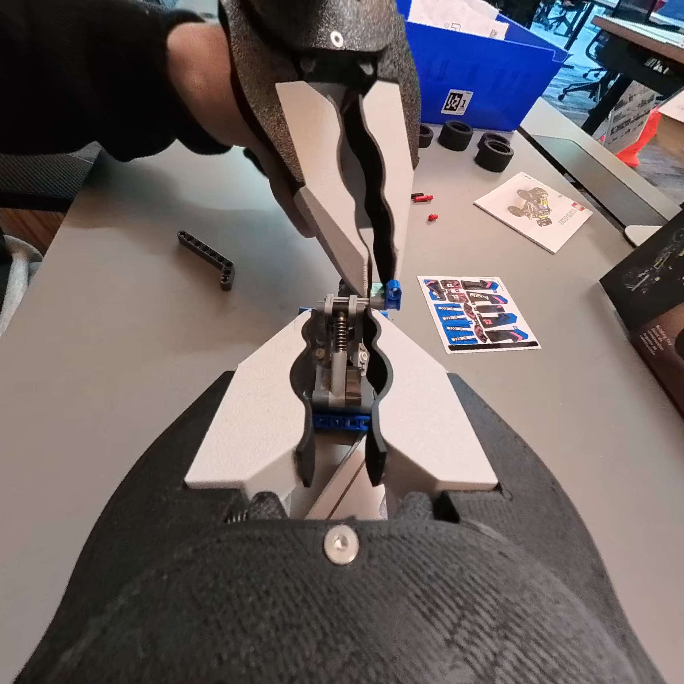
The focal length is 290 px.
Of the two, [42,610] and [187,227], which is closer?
[42,610]

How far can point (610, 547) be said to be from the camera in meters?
0.163

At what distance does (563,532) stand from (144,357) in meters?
0.201

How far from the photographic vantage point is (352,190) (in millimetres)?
173

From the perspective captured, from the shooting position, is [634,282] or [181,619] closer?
[181,619]

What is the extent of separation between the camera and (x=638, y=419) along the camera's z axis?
214mm

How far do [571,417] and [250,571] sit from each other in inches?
9.28

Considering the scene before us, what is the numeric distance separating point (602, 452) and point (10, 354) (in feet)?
1.192

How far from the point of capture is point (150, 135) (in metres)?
0.202

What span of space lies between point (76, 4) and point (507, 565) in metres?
0.309

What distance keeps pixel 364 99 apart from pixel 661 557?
288 millimetres

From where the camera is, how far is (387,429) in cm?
7.5

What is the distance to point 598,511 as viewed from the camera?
173 millimetres

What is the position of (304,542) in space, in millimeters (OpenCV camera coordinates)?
(-6, 34, 50)

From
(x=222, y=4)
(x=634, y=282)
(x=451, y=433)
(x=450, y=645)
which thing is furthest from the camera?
(x=634, y=282)

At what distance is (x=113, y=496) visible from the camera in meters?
0.060

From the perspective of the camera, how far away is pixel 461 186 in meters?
0.362

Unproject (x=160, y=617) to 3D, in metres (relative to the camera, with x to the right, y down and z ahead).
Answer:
(-0.026, 0.039, 0.042)

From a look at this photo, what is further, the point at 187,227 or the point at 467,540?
the point at 187,227

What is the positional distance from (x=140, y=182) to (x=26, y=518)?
10.21 inches

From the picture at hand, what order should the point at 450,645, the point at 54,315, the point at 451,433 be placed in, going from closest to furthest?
1. the point at 450,645
2. the point at 451,433
3. the point at 54,315

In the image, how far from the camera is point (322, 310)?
0.480 ft

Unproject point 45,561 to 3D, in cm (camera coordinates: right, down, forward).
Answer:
(-12.2, 9.0, 12.1)
